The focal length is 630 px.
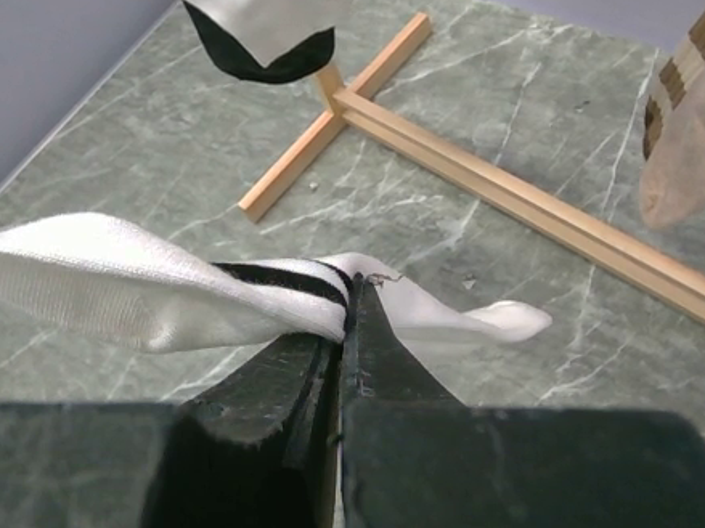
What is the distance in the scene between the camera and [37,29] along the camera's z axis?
69.1 centimetres

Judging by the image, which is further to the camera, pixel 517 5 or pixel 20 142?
pixel 20 142

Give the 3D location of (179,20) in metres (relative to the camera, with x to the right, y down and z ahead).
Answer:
(-0.212, -0.298, 0.753)

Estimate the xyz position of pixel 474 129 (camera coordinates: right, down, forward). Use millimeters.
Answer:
(113, -125, 573)

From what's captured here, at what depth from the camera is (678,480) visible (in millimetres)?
32

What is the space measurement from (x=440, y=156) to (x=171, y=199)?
27.6 centimetres

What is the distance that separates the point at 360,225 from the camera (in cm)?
56.0

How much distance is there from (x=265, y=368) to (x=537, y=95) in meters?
0.540

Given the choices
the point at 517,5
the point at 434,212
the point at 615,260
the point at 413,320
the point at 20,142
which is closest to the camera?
the point at 413,320

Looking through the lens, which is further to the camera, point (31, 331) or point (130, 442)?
point (31, 331)

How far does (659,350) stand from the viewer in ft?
1.476

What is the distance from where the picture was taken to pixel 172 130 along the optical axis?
2.205 ft

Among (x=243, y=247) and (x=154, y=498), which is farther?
(x=243, y=247)

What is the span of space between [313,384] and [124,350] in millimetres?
519

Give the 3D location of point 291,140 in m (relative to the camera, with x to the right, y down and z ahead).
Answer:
(-0.061, -0.123, 0.622)

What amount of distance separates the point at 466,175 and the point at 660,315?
0.185 meters

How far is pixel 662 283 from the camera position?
0.451 m

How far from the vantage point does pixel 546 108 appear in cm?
56.2

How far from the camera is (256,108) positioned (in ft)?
2.146

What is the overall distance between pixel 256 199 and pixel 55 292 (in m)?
0.477

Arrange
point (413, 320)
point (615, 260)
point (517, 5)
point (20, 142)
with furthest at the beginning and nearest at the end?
1. point (20, 142)
2. point (517, 5)
3. point (615, 260)
4. point (413, 320)

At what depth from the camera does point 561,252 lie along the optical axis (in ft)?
1.640

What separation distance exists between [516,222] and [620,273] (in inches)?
3.67
